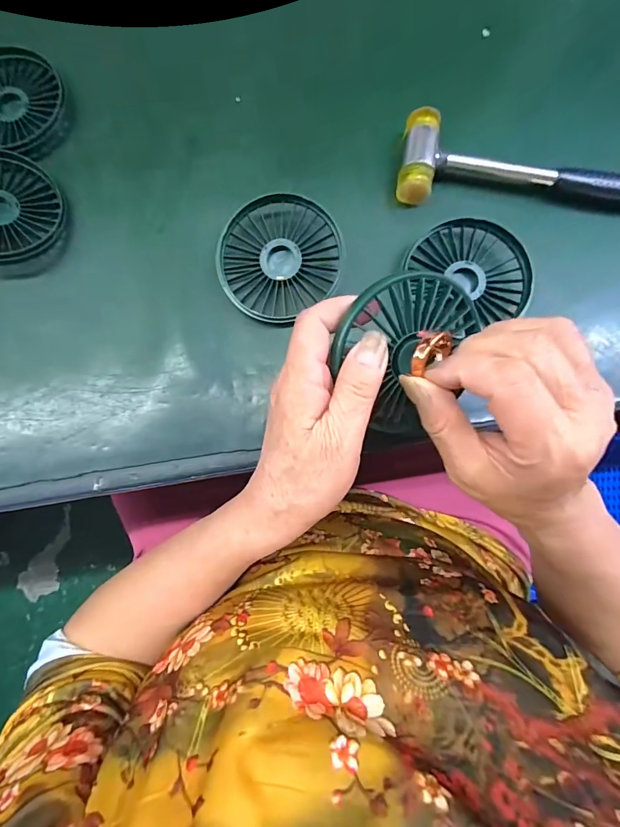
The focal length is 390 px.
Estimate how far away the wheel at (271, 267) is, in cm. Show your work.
Edge pixels: (279, 193), (279, 324)
True size ≈ 9.5 cm
Size in pixels = 324 − 193 = 131 px
Depth = focal length × true size ÷ size in pixels = 390 × 9.5 ÷ 131 = 28.3 cm
